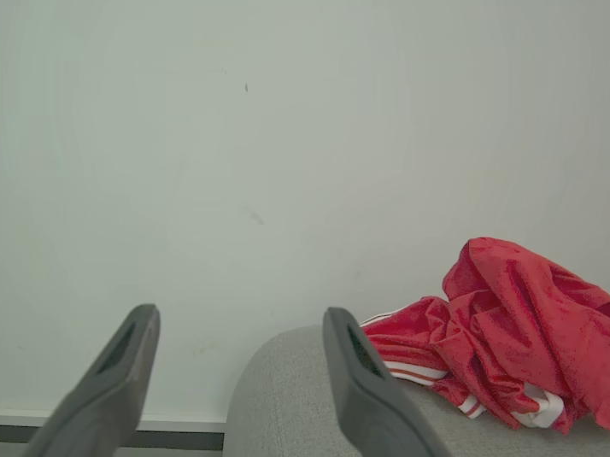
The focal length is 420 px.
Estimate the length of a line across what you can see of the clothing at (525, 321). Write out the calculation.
Real span ≈ 13.7 cm
Endpoints: (474, 417), (556, 265)
Span in pixels = √((556 − 474)² + (417 − 265)²) = 173 px
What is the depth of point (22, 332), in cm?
65.2
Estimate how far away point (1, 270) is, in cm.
61.0
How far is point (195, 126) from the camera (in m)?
0.53
